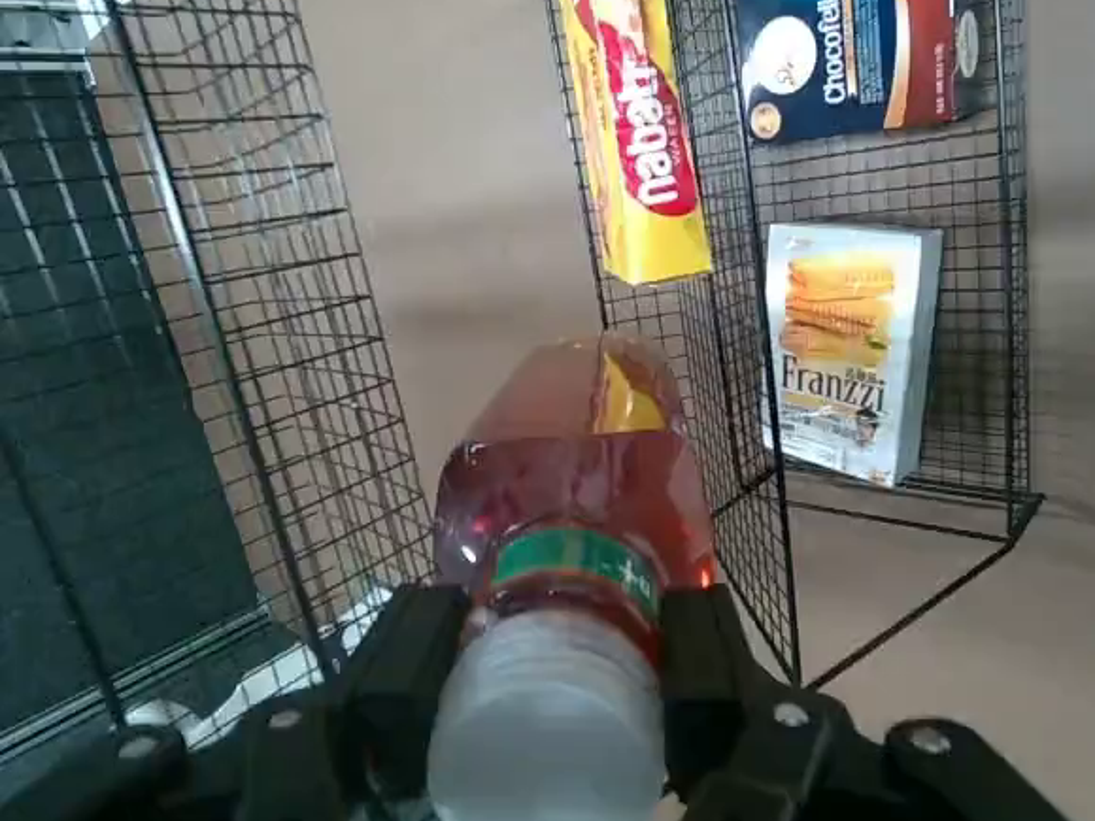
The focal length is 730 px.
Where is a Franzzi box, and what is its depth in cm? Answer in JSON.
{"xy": [850, 351], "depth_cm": 45.1}
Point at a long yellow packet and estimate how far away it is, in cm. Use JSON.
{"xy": [633, 97], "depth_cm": 29.6}
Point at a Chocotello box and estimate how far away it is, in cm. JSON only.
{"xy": [850, 23], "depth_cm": 38.0}
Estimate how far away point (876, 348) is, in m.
0.440
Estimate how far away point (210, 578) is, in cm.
159.6
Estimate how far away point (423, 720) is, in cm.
10.9
